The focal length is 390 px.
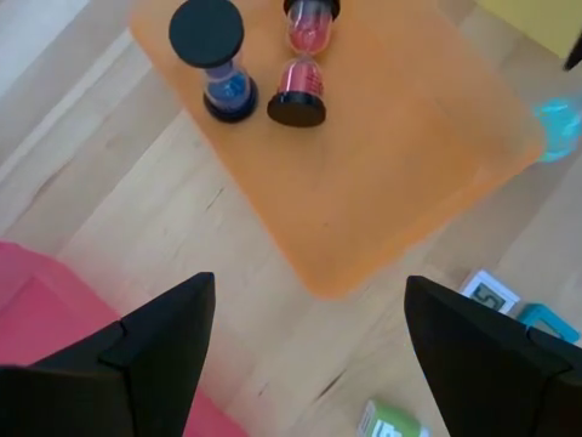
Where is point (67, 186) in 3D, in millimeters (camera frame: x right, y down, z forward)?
(-192, -28, 326)

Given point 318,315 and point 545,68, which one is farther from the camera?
point 545,68

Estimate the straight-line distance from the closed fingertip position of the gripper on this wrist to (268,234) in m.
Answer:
0.210

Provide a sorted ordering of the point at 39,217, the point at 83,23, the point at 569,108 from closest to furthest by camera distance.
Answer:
the point at 569,108, the point at 39,217, the point at 83,23

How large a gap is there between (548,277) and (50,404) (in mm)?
352

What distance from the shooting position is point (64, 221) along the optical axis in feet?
1.052

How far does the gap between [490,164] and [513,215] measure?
0.045 metres

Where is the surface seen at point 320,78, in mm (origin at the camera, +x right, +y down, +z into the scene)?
(23, -111, 315)

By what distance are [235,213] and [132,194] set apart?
89 mm

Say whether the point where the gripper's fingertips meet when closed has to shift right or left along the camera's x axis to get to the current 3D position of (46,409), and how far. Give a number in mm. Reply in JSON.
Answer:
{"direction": "left", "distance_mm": 30}

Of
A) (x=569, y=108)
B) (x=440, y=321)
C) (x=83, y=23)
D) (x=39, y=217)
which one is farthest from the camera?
(x=83, y=23)

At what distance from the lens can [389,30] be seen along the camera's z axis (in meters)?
0.346

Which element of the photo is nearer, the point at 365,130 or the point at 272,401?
the point at 272,401

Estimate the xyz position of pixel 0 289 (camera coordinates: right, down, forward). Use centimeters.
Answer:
(-23.1, 5.6, 29.7)

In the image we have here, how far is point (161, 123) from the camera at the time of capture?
0.334m

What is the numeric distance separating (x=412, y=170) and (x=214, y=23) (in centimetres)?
18.8

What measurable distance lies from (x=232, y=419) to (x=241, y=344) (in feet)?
0.183

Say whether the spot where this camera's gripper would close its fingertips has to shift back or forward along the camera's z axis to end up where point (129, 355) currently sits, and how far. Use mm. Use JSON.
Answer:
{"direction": "back", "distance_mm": 49}

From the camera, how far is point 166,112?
13.23 inches

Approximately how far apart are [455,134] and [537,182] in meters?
0.075

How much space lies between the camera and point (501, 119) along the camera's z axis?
332 millimetres

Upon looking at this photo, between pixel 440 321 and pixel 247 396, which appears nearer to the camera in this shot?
pixel 440 321

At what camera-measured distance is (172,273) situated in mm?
313

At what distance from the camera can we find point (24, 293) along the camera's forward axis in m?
0.311

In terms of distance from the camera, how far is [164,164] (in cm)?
32.8

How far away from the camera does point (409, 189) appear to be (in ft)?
1.060

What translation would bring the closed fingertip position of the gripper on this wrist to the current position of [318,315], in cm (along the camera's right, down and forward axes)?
(1.6, 5.5, 19.7)
